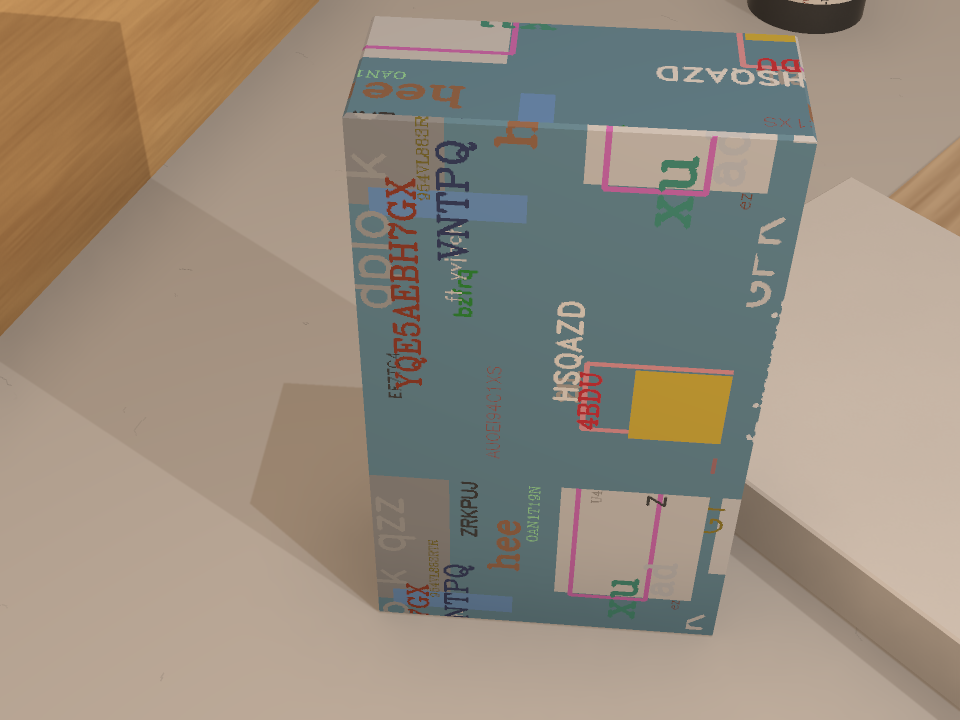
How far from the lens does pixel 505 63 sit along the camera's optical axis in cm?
27.3

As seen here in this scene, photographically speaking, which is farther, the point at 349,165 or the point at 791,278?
the point at 791,278

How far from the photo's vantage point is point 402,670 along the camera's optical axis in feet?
1.161

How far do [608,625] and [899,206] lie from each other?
20.4 centimetres

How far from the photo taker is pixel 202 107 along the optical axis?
1.800 feet

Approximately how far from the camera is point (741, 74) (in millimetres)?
270

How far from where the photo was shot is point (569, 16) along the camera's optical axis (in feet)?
2.041

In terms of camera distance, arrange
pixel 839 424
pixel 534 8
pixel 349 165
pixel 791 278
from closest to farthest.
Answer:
pixel 349 165 → pixel 839 424 → pixel 791 278 → pixel 534 8

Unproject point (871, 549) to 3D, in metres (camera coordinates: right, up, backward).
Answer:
(0.106, -0.051, -0.355)

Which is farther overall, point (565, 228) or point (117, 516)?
point (117, 516)

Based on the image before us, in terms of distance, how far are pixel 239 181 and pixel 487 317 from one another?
10.14 inches

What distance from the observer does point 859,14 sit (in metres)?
0.617

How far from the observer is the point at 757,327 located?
0.938 ft

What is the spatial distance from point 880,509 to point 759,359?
0.322 ft

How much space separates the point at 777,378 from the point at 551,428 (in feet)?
0.391

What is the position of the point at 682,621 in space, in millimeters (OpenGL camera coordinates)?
(55, -71, -359)

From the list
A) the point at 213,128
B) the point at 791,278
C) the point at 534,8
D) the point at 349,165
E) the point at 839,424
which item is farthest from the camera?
the point at 534,8

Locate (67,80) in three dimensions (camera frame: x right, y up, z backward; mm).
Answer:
(-143, 97, -454)

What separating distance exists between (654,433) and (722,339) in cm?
3.3

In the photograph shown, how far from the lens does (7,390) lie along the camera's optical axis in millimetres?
433

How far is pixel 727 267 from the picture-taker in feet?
0.904
